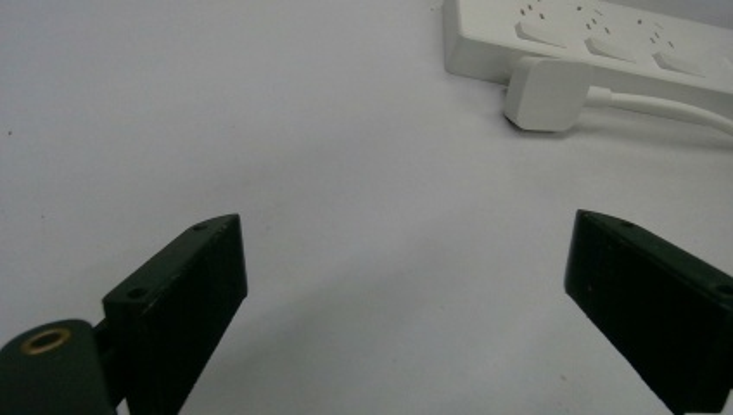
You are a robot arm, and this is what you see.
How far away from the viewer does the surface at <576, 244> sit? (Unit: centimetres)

8.9 centimeters

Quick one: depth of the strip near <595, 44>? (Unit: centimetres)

22.1 centimeters

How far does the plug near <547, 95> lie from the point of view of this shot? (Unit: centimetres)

19.0 centimeters

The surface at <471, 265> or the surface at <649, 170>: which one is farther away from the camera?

The surface at <649, 170>

